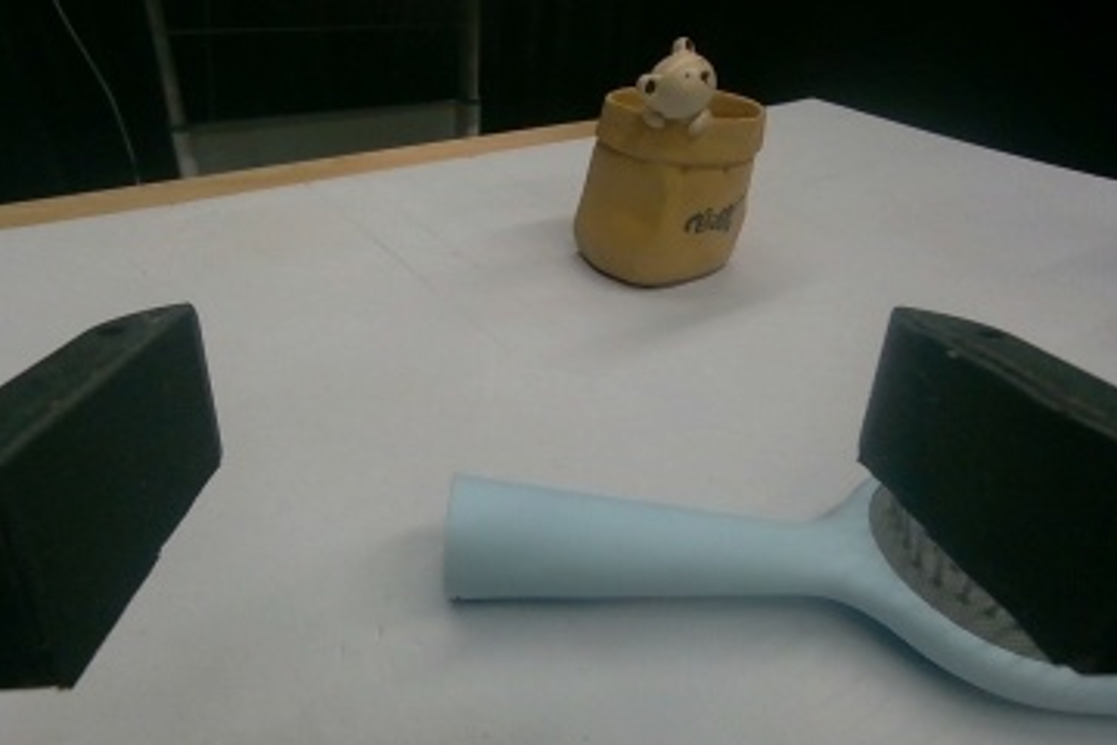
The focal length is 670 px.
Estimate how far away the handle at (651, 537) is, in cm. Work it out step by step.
True size ≈ 10.2 cm
Edges: (448, 537), (842, 537)
Size in the image = 842 - 448 = 394 px
Distance = focal length * true size / size in the image = 670 * 10.2 / 394 = 17.3 cm
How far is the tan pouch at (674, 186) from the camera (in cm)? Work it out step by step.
True size ≈ 7.5 cm
Edges: (590, 167), (744, 203)
Size in the image = sqrt((744 - 590)^2 + (203 - 167)^2) = 158 px
Distance = focal length * true size / size in the image = 670 * 7.5 / 158 = 31.8 cm
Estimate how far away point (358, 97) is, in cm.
174.7
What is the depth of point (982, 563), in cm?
7.2
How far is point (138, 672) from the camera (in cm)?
15.2
